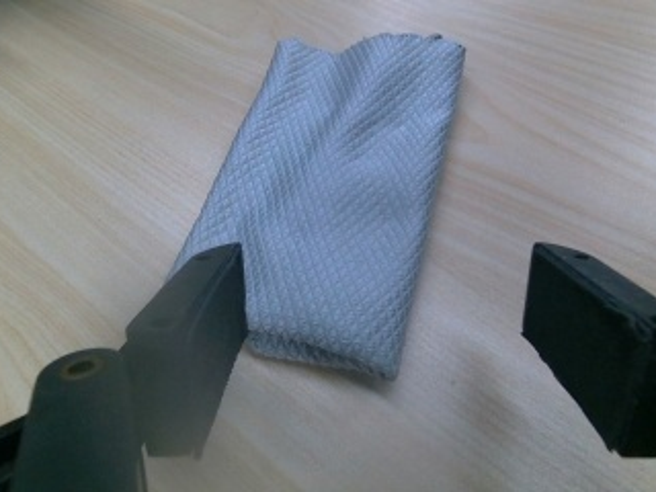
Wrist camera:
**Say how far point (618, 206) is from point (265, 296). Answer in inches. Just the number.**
4.8

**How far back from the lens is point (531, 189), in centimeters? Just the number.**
15.3

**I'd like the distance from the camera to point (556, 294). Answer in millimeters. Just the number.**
83

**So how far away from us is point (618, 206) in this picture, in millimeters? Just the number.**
147

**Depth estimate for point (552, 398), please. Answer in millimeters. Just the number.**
118

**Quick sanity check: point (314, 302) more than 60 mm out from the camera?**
Yep.

